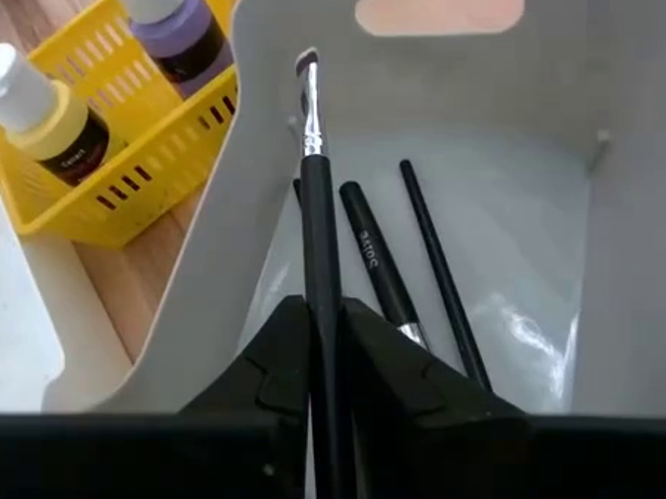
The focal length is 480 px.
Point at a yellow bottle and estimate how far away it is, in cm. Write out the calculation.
Position in the image: (56, 129)
Opposite edges: (11, 143), (66, 85)
Apparent span = √((66 - 11)² + (143 - 85)²) = 80 px
Physical span ≈ 3.2 cm
Distance = focal length · physical span / apparent span = 480 · 3.2 / 80 = 19.2 cm
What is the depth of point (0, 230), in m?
0.28
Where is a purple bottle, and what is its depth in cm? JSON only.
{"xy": [178, 31], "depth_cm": 19.5}
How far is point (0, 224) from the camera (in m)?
0.28
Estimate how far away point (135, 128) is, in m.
0.28
